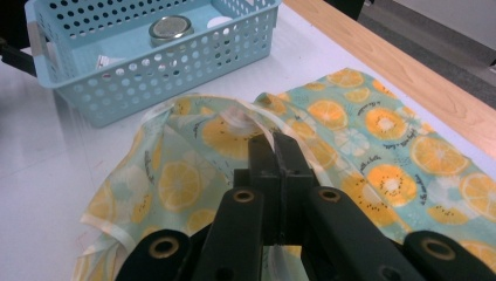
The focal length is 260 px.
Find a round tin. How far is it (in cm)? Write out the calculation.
Position in the image: (171, 27)
Edges: (150, 35), (188, 21)
Apparent size = sqrt((188 - 150)^2 + (35 - 21)^2) = 40 px
Physical size ≈ 6.4 cm
Depth = focal length * physical size / apparent size = 260 * 6.4 / 40 = 41.6 cm
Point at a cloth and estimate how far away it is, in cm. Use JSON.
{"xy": [378, 155], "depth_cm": 28.4}
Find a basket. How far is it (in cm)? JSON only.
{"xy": [95, 31], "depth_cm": 41.4}
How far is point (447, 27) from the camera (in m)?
1.38
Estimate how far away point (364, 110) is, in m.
0.32
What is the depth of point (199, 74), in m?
0.34
